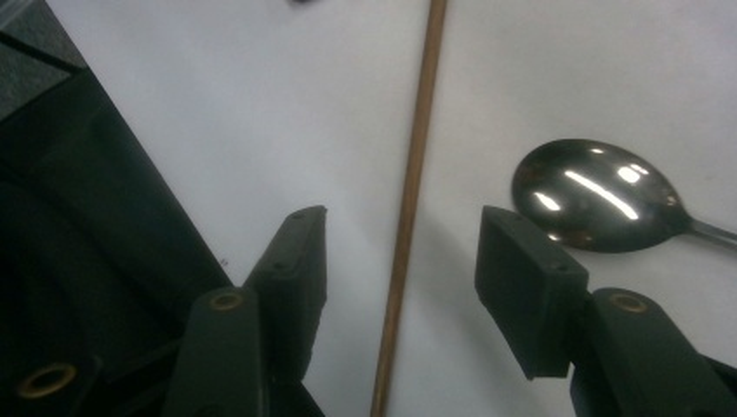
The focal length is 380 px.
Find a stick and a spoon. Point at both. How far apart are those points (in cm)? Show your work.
Stick: at (433, 37), depth ≈ 14.1 cm
Spoon: at (591, 193), depth ≈ 12.9 cm
Offset in the image plane ≈ 7.9 cm
Depth offset = 14.1 − 12.9 = 1.2 cm
Straight-line distance = √(offset in the image plane² + depth offset²) = √(7.9² + 1.2²) = 8.0 cm
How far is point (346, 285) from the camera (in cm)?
13.9
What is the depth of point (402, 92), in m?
0.143
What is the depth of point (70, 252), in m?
0.178
